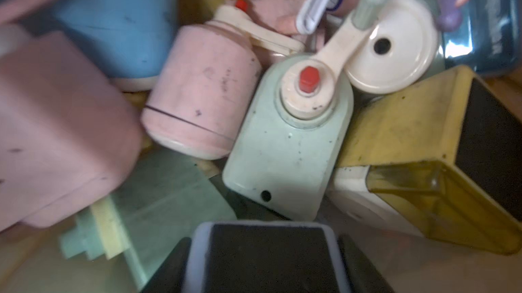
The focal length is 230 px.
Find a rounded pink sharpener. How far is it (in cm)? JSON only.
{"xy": [202, 98], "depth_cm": 11.5}
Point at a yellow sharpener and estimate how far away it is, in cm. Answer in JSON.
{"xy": [435, 147], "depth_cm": 8.4}
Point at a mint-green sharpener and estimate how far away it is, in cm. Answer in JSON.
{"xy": [289, 147], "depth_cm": 12.1}
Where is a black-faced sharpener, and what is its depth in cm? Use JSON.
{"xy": [493, 149], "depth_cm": 8.9}
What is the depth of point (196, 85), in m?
0.12
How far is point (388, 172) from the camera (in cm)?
9.8
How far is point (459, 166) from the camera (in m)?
0.08
